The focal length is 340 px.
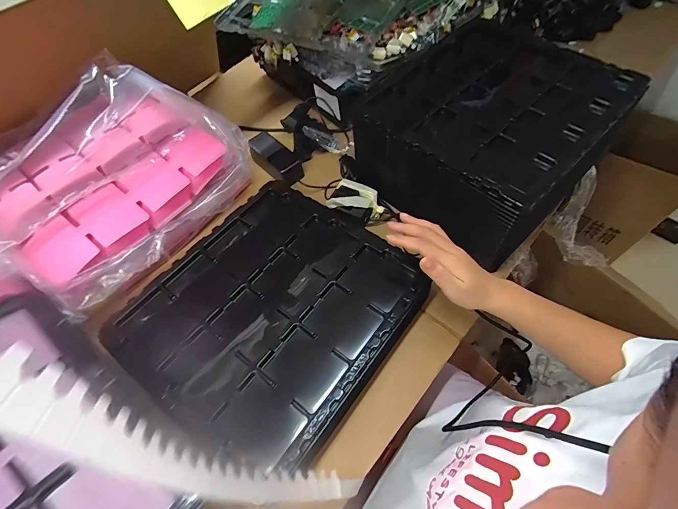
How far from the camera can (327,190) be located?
70.4 centimetres

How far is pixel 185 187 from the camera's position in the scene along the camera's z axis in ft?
1.86

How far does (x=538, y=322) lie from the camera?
1.373 ft

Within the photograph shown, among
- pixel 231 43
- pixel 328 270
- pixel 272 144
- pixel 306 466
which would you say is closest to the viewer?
pixel 306 466

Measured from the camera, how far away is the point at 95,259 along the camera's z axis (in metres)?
0.50

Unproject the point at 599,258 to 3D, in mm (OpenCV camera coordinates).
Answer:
(645, 11, 837)

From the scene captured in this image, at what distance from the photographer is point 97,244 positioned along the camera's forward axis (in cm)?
50.5

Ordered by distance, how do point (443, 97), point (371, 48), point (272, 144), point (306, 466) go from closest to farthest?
point (306, 466) < point (443, 97) < point (371, 48) < point (272, 144)

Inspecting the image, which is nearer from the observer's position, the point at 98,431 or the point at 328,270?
the point at 98,431

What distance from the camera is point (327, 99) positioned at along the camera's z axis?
29.80 inches

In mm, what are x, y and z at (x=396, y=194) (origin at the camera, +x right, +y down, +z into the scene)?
(109, -112, 649)

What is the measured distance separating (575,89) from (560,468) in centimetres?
56.6

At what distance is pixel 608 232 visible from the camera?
119.0 cm

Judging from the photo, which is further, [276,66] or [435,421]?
[276,66]

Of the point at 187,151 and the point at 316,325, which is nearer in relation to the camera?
the point at 316,325

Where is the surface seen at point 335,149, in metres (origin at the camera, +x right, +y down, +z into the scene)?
(-0.006, -0.226, 0.747)

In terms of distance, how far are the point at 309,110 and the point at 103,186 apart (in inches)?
17.53

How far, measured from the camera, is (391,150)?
22.63 inches

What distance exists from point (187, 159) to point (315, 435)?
0.46 m

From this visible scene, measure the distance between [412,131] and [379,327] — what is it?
30.7 cm

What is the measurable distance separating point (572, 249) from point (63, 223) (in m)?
1.02

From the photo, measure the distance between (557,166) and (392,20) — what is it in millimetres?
431

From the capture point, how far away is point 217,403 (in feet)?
1.43
